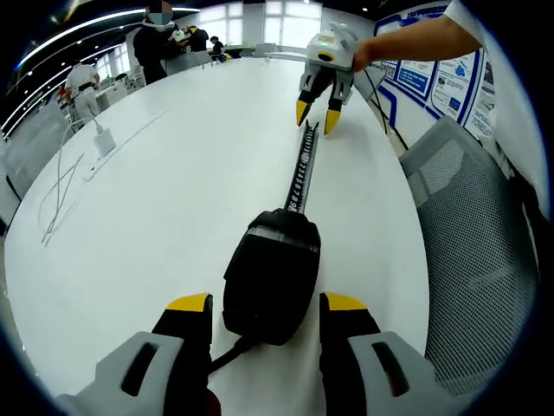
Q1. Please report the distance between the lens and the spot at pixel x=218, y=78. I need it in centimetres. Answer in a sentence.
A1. The depth of the spot at pixel x=218, y=78 is 62.6cm.

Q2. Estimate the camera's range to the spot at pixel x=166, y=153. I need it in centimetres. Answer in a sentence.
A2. The spot at pixel x=166, y=153 lies at roughly 26.3cm from the camera.

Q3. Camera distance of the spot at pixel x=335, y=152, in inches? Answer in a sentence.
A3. Seen from the camera, the spot at pixel x=335, y=152 lies at a depth of 11.2in.

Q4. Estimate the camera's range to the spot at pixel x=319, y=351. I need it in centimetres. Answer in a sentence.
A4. From the viewpoint of this photo, the spot at pixel x=319, y=351 is 11.6cm away.

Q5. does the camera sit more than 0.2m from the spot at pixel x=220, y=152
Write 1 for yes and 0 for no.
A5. 1

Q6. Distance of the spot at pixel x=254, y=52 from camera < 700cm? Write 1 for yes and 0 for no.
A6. 1

